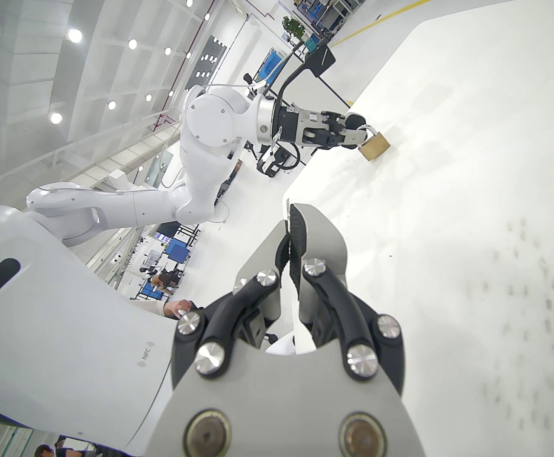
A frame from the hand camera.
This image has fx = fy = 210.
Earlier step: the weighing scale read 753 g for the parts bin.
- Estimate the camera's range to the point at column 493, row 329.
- approximately 14.0 centimetres
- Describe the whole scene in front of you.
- My grey gripper with black linkages points over a white tabletop, and a second white robot arm across from me is holding a brass-coloured padlock. Behind it is a large, bright indoor space with ceiling lights, blue items and other equipment. The view is tilted, and parts of people can be seen near the lower left.
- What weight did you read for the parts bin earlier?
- The scale read 753 g for the parts bin.
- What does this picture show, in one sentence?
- My gripper is in the foreground above a white table, while another white robot arm holds a brass-coloured padlock in its gripper.
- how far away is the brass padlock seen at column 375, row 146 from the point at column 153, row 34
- approximately 572.1 centimetres
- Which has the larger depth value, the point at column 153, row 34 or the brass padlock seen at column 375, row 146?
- the point at column 153, row 34
